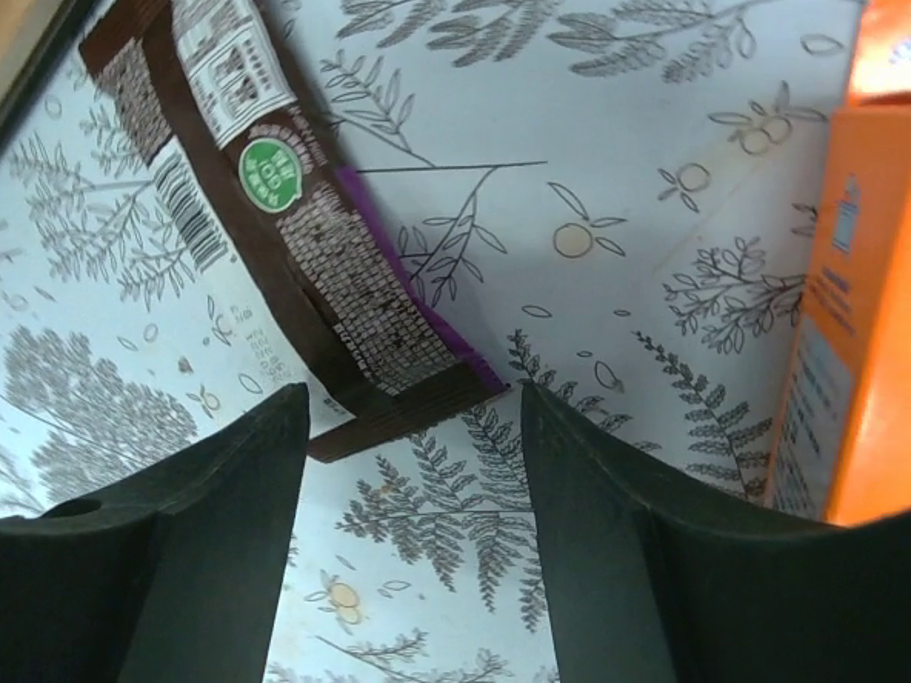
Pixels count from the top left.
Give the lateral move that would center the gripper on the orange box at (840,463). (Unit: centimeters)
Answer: The lateral offset of the orange box from the gripper fingertips is 6.6 cm to the right.
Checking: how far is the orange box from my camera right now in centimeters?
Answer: The camera sees the orange box at a depth of 9.2 cm.
